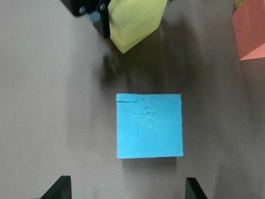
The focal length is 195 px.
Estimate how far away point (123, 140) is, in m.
0.178
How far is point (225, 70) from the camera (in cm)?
25.2
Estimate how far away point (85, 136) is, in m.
0.234
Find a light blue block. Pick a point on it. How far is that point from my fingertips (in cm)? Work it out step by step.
Where the fingertips would meet: pixel (128, 187), depth ≈ 16.4 cm
Light blue block: pixel (149, 125), depth ≈ 18.1 cm
Ahead = object depth − fingertip depth = 18.1 − 16.4 = 1.7 cm
Right of the fingertips ≈ 1.8 cm
Down from the fingertips ≈ -5.2 cm
Straight-line distance = √(ahead² + right² + down²) = √(1.7² + 1.8² + (-5.2)²) = 5.8 cm
